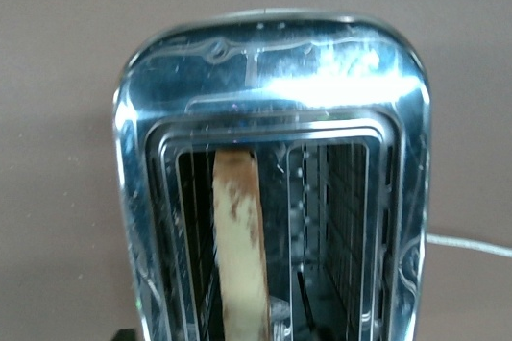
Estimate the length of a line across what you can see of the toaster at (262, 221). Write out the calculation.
True size ~ 14.9 cm
Endpoints: (124, 221), (426, 221)
Apparent size = 426 - 124 = 302 px
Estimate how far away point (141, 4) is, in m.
0.317
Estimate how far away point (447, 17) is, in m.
0.316
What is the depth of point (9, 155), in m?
0.358
